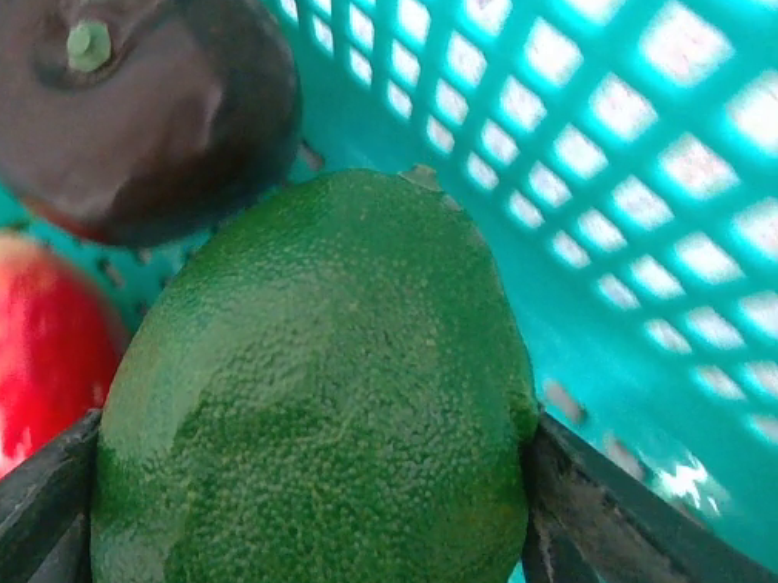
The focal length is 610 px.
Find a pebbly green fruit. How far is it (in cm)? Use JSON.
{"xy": [318, 390], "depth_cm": 7.0}
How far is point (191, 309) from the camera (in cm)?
8.0
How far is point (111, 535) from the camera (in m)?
0.08
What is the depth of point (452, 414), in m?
0.07
